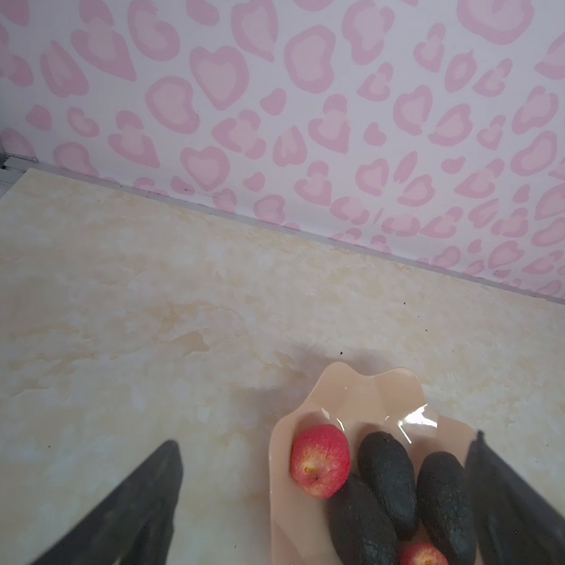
Question: What would you say the width of the apple @ (321, 460) is in centimetres?
Answer: about 5.5 cm

Question: What distance is the apple @ (321, 460) from the camera at in centimetres?
Answer: about 29.3 cm

